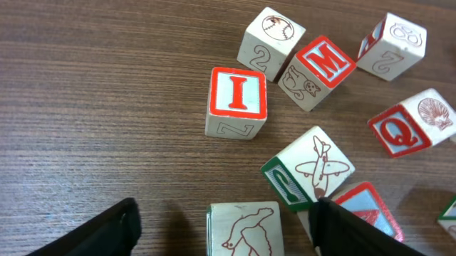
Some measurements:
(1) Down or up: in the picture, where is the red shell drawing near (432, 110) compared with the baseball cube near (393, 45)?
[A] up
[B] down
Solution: B
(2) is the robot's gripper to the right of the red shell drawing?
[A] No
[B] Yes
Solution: A
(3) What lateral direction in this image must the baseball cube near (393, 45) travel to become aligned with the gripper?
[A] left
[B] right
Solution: A
